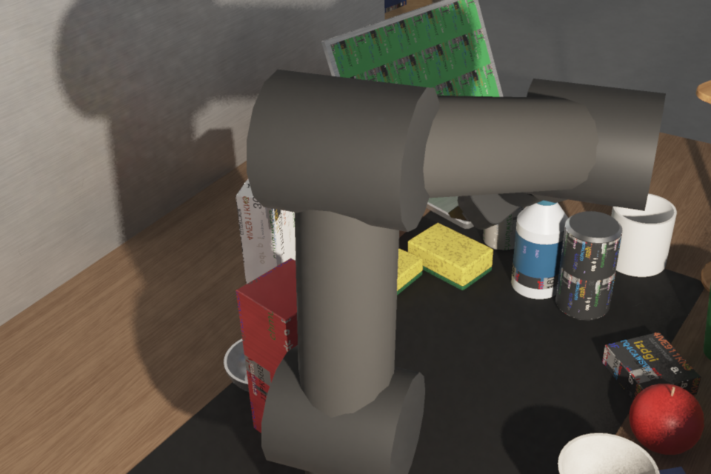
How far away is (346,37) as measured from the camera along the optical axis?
135.4 cm

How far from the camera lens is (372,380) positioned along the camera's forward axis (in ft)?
2.191

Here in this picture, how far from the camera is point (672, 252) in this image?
118.9cm

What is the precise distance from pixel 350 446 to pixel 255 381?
9.39 inches

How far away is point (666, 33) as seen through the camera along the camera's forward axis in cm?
426.7

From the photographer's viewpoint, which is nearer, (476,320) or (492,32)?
(476,320)

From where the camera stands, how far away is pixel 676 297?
3.630 feet

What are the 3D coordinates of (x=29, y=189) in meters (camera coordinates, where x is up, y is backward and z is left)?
(0.059, -1.076, 0.402)

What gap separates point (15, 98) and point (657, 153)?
3.193 ft

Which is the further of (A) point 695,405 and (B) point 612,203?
(A) point 695,405

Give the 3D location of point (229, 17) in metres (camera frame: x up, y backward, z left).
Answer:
(0.327, -1.301, 0.188)

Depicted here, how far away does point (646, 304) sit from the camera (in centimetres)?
109.7

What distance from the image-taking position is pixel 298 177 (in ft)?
1.899

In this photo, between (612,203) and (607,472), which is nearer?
(612,203)

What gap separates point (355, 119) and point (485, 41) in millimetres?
1025

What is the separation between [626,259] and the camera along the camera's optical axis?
113.9 centimetres

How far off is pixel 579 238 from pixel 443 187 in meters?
0.431

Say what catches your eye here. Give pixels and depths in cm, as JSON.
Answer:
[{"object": "mug", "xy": [645, 238], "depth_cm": 111.2}, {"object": "can", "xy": [588, 265], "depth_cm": 102.4}]
